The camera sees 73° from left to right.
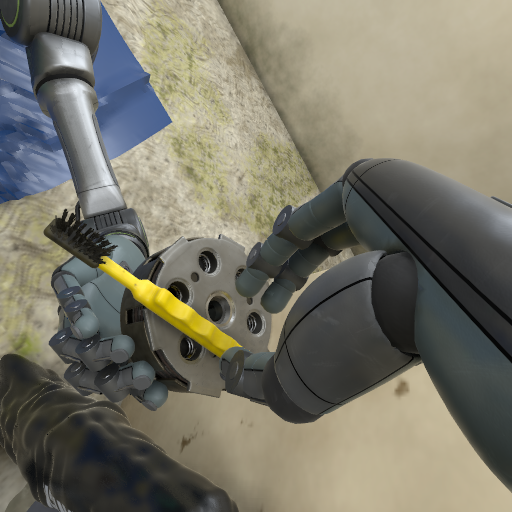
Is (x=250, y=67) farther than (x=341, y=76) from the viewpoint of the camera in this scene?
Yes

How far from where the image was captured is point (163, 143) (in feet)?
3.19

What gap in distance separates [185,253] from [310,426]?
25.6cm

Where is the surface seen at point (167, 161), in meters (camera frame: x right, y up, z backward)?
(-0.249, 0.266, -0.965)

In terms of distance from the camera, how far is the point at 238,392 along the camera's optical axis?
0.498 feet

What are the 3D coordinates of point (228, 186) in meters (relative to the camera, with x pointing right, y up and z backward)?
(-0.090, 0.227, -1.118)

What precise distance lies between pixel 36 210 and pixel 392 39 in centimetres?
118.8

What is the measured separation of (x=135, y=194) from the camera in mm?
863

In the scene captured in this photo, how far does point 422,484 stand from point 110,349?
10.44 inches

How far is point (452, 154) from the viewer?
47.76 inches

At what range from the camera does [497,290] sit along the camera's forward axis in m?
0.06

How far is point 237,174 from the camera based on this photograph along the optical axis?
1167mm

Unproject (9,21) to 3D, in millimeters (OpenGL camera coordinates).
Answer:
(-315, 300, -438)

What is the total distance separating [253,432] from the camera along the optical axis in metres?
0.42

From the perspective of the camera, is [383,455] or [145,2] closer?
[383,455]

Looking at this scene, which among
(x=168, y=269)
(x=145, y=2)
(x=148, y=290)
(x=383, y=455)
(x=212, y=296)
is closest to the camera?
(x=148, y=290)

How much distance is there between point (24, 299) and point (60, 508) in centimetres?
38.7

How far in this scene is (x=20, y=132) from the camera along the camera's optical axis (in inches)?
27.65

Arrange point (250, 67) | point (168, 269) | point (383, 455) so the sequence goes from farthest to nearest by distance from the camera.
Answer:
point (250, 67) > point (383, 455) > point (168, 269)

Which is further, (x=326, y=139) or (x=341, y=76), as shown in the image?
(x=326, y=139)

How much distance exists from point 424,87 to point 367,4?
0.33 metres

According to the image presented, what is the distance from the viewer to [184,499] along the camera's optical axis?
1.022 feet

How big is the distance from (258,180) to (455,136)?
0.70 m
